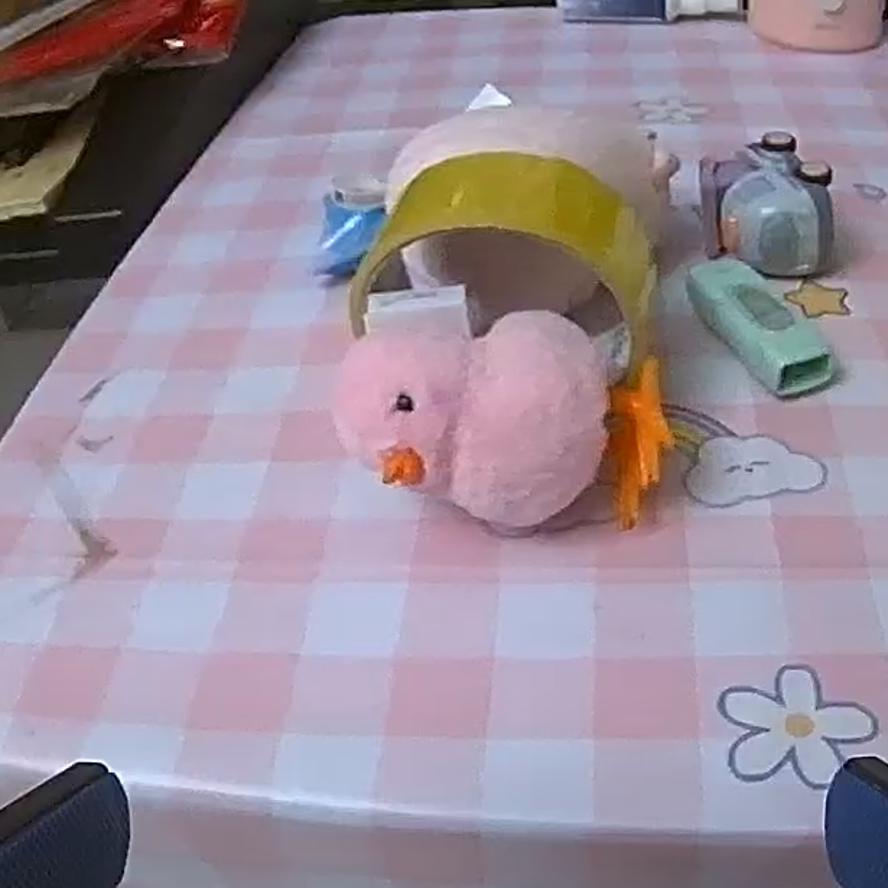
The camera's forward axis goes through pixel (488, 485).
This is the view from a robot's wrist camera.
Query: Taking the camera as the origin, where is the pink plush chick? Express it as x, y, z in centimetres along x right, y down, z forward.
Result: (0.3, -2.3, 28.1)
